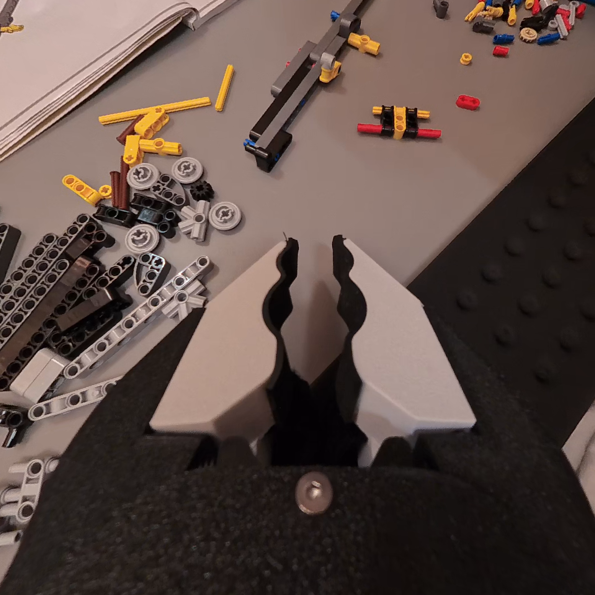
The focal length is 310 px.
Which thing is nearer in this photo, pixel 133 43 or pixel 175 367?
pixel 175 367

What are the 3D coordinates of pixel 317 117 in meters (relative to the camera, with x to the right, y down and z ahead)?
(0.015, -0.125, 0.204)

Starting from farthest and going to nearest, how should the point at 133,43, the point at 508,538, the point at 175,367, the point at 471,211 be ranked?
the point at 133,43 → the point at 471,211 → the point at 175,367 → the point at 508,538

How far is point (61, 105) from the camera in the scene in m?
0.20

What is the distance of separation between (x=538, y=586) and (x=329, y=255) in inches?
6.02

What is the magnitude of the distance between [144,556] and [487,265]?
17.2 cm

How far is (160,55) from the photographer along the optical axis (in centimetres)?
22.0

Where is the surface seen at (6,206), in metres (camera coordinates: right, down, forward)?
(-0.170, -0.055, 0.193)

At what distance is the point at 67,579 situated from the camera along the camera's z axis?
0.152ft

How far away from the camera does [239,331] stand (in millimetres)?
89

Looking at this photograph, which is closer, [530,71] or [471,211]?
[471,211]

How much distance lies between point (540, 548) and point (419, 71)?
0.27 metres

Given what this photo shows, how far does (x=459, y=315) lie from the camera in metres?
0.15

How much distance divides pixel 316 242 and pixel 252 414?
0.13m

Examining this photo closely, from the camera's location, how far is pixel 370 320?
90 millimetres

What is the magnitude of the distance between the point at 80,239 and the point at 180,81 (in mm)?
131

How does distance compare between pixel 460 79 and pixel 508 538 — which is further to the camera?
pixel 460 79

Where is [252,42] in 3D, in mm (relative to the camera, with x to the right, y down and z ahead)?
(-33, -193, 223)

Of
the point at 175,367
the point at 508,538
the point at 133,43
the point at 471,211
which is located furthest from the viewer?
the point at 133,43

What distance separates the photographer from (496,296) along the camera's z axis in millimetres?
150

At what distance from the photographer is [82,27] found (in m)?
0.22

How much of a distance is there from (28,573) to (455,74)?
0.30 meters

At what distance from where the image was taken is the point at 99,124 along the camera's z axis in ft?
0.68
